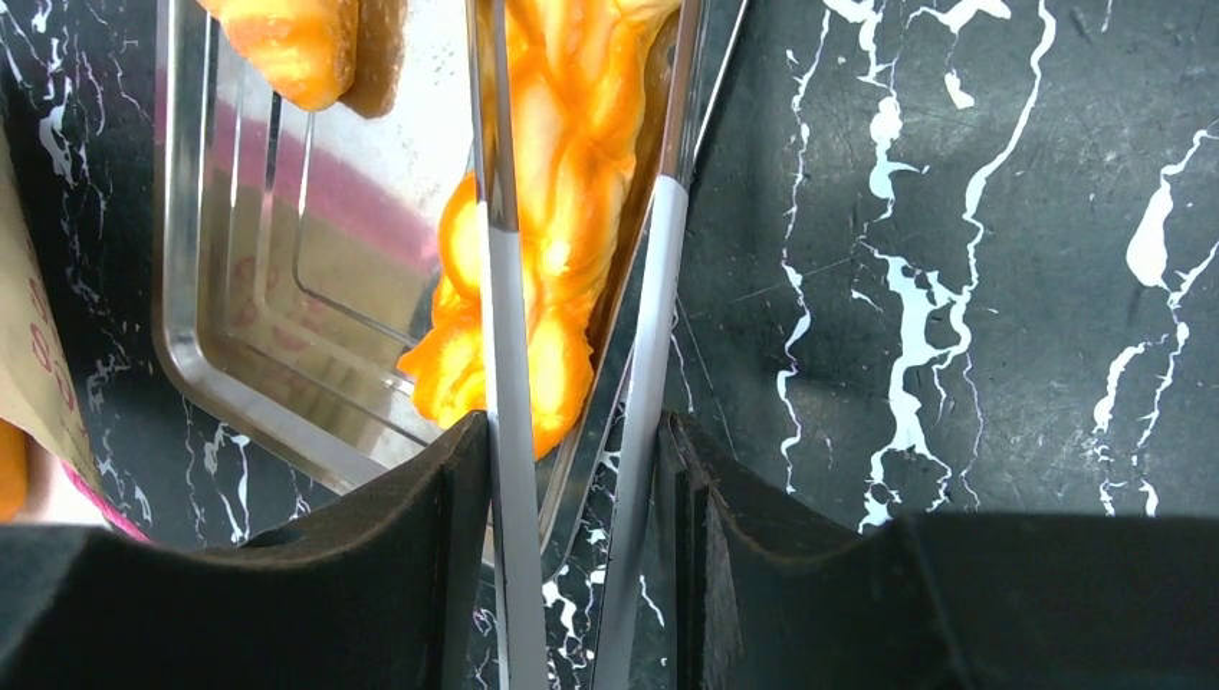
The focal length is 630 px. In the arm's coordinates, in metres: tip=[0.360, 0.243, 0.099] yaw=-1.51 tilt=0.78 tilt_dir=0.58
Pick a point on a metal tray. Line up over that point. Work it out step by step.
Metal tray: at (302, 194)
Spot straight below the gripper: (684, 354)
Error right in the image ≈ -0.179 m
Error up in the image ≈ 0.057 m
Image right, in the arm's axes = (cos(yaw), sin(yaw)) = (cos(-1.51), sin(-1.51)) = (0.061, -0.998)
Image up, in the arm's axes = (-sin(yaw), cos(yaw)) = (0.998, 0.061)
Move = error right × image right + error up × image up = -0.179 × (0.061, -0.998) + 0.057 × (0.998, 0.061) = (0.046, 0.182) m
Target = tip + move = (0.360, 0.243) + (0.046, 0.182) = (0.406, 0.425) m
Length of the move = √(0.046² + 0.182²) = 0.188 m
Lined up before moving (within 0.02 m)? 0.188 ≥ 0.02, so no
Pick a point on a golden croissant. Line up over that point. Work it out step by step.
Golden croissant: at (581, 42)
Spot straight below the gripper: (684, 354)
Error right in the image ≈ -0.025 m
Error up in the image ≈ 0.099 m
Image right, in the arm's axes = (cos(yaw), sin(yaw)) = (cos(-1.51), sin(-1.51)) = (0.061, -0.998)
Image up, in the arm's axes = (-sin(yaw), cos(yaw)) = (0.998, 0.061)
Move = error right × image right + error up × image up = -0.025 × (0.061, -0.998) + 0.099 × (0.998, 0.061) = (0.097, 0.031) m
Target = tip + move = (0.360, 0.243) + (0.097, 0.031) = (0.457, 0.274) m
Length of the move = √(0.097² + 0.031²) = 0.102 m
Lined up before moving (within 0.02 m)? 0.102 ≥ 0.02, so no
